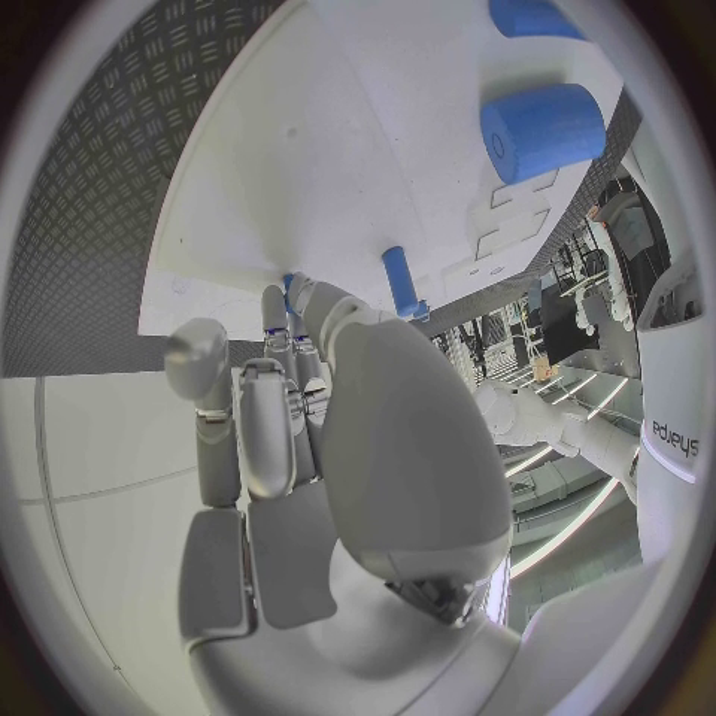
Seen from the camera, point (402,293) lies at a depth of 0.137 meters.
